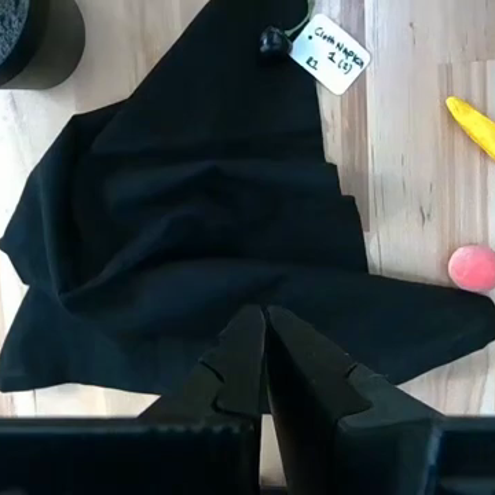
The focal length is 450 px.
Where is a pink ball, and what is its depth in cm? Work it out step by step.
Position in the image: (472, 267)
Edge pixels: (474, 245), (474, 290)
Size in the image = 290 - 245 = 45 px
Actual size: about 3.1 cm
Distance from the camera = focal length * actual size / size in the image = 450 * 3.1 / 45 = 31.0 cm
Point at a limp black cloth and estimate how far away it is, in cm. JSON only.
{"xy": [186, 220], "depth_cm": 32.2}
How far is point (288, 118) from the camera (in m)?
0.322
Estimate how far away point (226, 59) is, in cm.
31.8
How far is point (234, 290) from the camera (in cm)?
31.9
